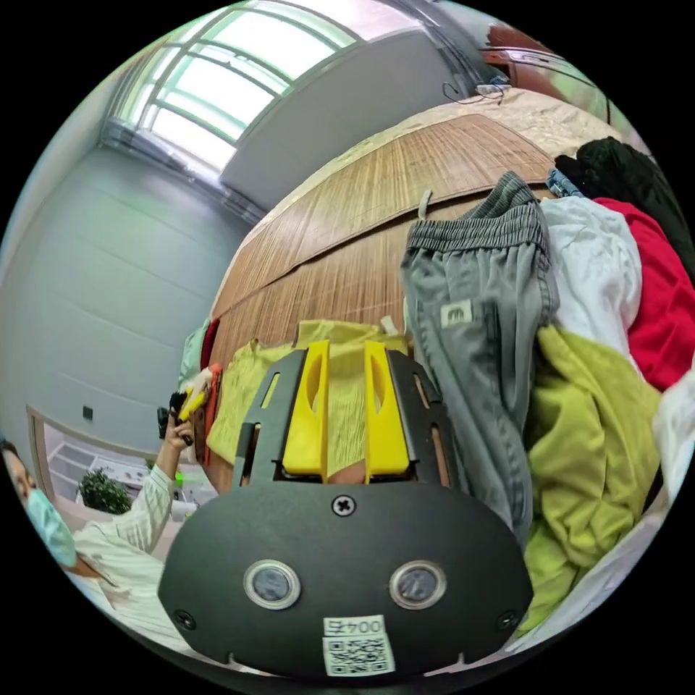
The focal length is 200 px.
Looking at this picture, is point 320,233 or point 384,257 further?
point 320,233

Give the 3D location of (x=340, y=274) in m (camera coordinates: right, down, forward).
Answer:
(-0.020, -0.174, 0.429)

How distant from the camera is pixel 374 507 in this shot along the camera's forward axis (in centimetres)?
4.3

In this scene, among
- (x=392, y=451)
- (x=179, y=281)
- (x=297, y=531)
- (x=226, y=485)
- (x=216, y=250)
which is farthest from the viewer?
(x=216, y=250)

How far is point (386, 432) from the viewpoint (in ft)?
0.227

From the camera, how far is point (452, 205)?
287 millimetres

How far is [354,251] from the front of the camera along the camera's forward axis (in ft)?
1.397

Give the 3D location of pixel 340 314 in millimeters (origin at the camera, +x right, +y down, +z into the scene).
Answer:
(-18, -75, 386)

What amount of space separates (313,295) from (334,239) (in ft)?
0.574

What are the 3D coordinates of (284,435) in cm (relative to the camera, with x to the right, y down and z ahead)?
(-2.4, 2.9, 6.7)

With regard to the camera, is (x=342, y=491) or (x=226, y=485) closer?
(x=342, y=491)

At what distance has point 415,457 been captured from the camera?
60 mm

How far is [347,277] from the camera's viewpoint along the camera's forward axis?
0.410m

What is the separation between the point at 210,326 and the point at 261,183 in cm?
175.2

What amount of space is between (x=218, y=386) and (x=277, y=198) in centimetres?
214.1

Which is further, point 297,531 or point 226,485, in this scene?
point 226,485

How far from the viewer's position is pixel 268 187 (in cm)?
161.3

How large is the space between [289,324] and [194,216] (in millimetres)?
2344

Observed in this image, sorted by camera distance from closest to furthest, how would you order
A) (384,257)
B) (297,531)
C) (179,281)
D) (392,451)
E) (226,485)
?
(297,531), (392,451), (384,257), (226,485), (179,281)

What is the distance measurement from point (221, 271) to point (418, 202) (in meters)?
2.219

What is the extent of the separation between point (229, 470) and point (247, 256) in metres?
1.159

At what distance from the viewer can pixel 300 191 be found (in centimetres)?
95.5

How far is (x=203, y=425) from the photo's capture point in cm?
63.0
